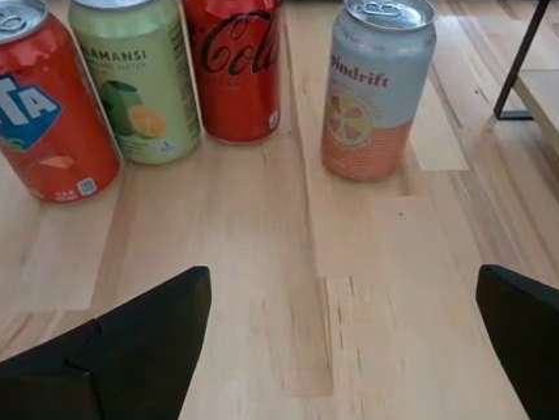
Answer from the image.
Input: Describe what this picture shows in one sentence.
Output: Four drink cans stand on a light wooden surface, with the dark fingers of a gripper visible at the bottom corners.
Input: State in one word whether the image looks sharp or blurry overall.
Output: Blurry
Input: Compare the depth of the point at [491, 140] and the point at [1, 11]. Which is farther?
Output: the point at [491, 140]
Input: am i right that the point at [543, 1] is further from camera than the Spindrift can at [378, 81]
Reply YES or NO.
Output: YES
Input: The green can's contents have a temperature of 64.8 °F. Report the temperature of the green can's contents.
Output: The green can's contents are at 64.8 °F.
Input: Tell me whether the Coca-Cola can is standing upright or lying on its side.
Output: The Coca-Cola can is standing upright.
